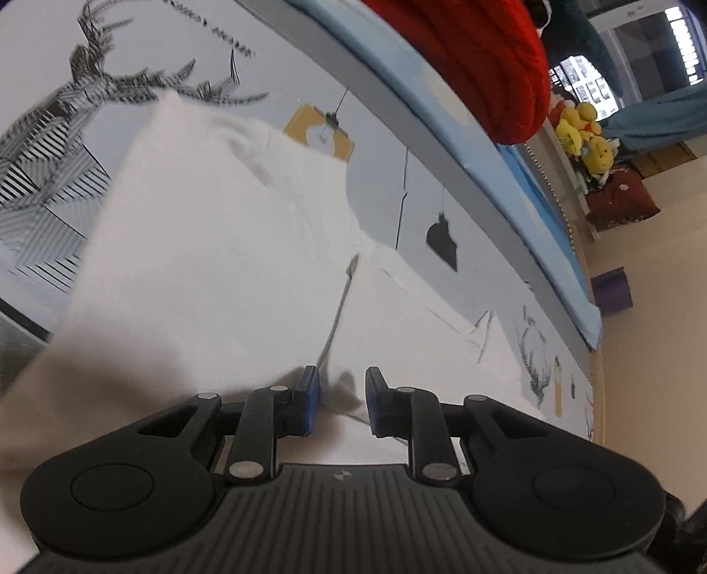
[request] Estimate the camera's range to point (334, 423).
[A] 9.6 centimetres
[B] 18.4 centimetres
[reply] B
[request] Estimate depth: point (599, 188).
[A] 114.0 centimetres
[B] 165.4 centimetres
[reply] A
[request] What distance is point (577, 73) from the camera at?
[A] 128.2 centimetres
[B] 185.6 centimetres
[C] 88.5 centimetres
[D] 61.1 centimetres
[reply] A
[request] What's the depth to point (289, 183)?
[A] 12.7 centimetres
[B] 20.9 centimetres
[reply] B
